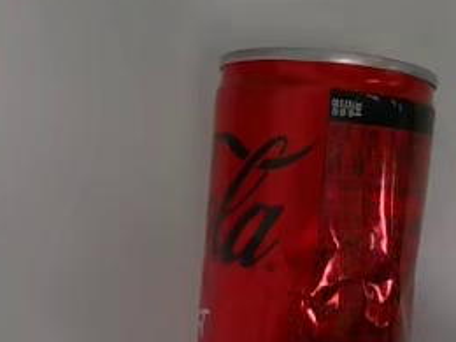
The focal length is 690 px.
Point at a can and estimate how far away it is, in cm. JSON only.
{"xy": [316, 197], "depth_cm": 14.1}
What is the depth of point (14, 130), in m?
0.19
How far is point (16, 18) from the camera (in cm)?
18.7
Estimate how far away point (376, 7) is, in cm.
18.6
